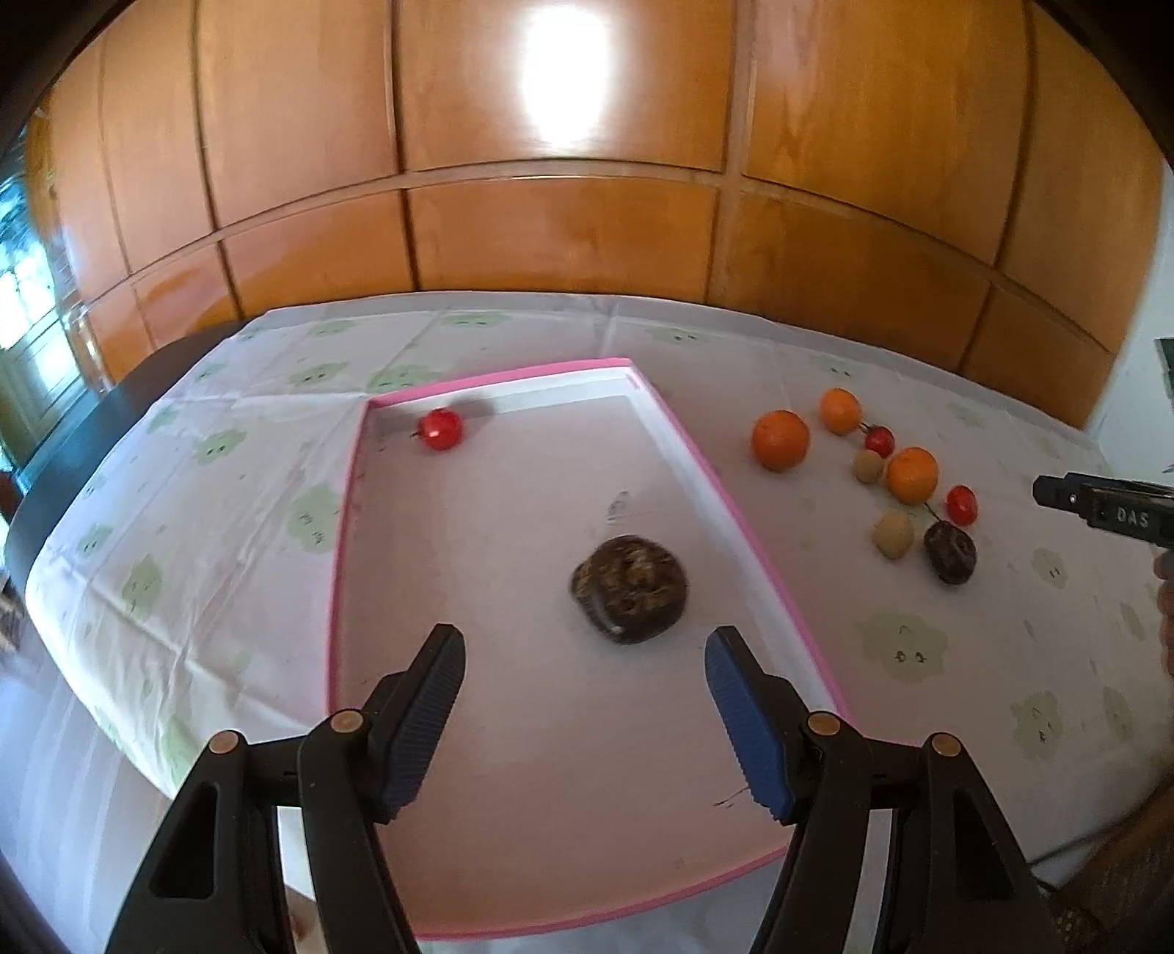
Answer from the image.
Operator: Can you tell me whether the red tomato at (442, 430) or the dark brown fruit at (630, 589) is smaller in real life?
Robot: red tomato
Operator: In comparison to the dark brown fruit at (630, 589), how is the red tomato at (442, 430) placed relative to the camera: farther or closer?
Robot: farther
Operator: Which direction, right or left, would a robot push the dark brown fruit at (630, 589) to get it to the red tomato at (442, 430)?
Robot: left
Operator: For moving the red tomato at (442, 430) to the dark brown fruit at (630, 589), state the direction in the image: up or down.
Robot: down
